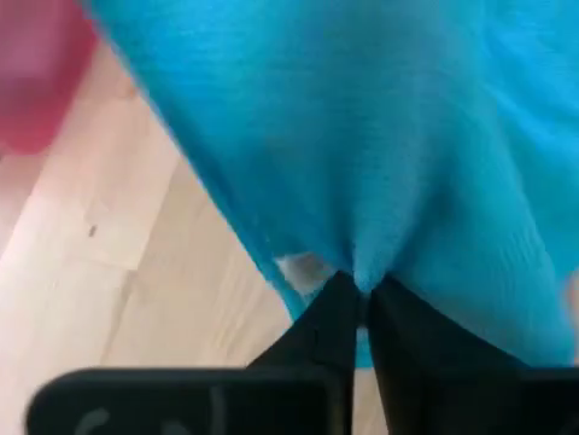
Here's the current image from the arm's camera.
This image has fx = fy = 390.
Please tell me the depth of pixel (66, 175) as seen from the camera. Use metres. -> 0.244 metres.
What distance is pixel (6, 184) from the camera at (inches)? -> 10.2 inches.
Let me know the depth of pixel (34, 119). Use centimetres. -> 24.6 centimetres.
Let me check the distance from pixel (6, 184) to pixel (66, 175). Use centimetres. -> 4.6 centimetres.
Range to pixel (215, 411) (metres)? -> 0.037 metres.
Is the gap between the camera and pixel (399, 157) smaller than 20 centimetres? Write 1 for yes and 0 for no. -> 1
